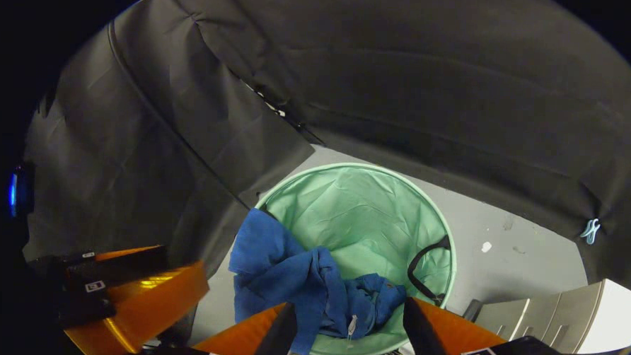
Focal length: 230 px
<question>What's the z-distance of the point at [461, 306] from the camera in cm? Round it. Return JSON.</question>
<answer>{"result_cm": 49}</answer>
<question>Guess how far the point at [262, 259] is from the lens. In cm, please. Round it. Return JSON.</question>
<answer>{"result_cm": 40}</answer>
<question>For my depth test, please say which of the point at [262, 200] and the point at [383, 148] is the farther object. Return JSON.</question>
<answer>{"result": "point at [383, 148]"}</answer>
<question>Please report the distance between the lens and the point at [254, 274]. In cm, please. Round it. Return JSON.</question>
<answer>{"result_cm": 38}</answer>
